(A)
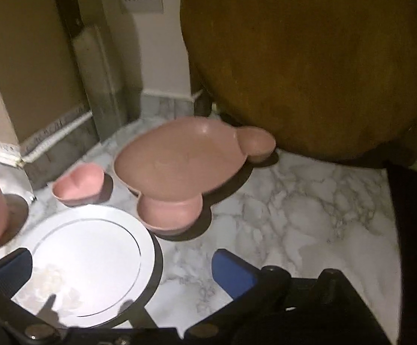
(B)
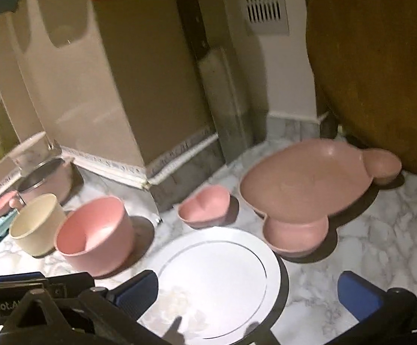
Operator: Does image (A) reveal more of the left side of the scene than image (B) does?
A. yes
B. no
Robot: B
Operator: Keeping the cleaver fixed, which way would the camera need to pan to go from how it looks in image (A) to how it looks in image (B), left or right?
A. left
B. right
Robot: A
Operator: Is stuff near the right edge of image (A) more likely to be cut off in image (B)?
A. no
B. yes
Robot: B
